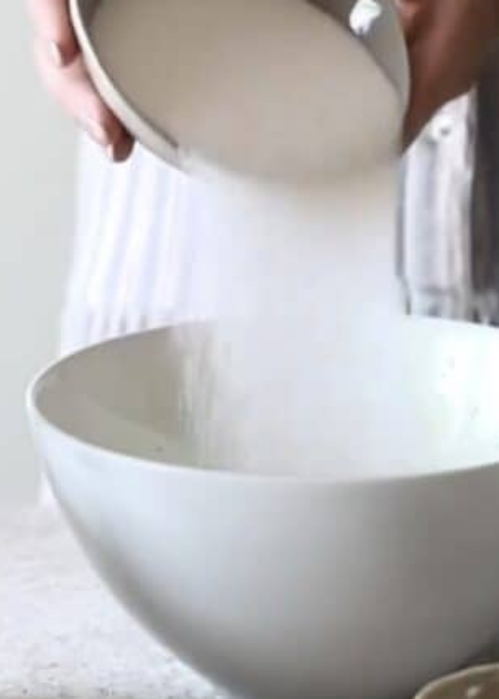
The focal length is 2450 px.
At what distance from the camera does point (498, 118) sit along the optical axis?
1402 mm

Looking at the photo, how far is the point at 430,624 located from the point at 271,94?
0.87 ft

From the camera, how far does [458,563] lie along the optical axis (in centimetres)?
93

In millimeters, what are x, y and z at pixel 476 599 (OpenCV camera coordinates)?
(88, 96, 947)

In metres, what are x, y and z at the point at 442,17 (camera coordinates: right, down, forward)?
(0.09, -0.15, 1.12)

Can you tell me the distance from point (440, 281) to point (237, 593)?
1.63ft

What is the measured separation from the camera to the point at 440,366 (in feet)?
3.62

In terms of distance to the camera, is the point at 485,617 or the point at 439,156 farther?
the point at 439,156

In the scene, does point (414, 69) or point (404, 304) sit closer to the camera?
point (414, 69)

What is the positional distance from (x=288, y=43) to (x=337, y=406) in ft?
0.54

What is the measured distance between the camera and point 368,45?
1098mm

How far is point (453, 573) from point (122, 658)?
175mm

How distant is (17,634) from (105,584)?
0.27 feet

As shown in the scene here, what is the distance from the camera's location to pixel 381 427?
1096 millimetres

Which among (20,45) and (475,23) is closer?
(475,23)

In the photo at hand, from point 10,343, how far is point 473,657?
52.9 inches

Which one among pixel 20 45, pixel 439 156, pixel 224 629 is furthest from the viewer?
pixel 20 45

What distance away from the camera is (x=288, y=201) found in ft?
3.48

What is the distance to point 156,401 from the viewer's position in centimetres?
109

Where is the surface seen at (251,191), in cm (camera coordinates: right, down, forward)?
(0, -7, 106)

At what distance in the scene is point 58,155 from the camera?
2229 mm

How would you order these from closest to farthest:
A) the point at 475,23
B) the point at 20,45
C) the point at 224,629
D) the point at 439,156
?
the point at 224,629 → the point at 475,23 → the point at 439,156 → the point at 20,45

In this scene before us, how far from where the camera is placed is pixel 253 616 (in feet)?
3.06
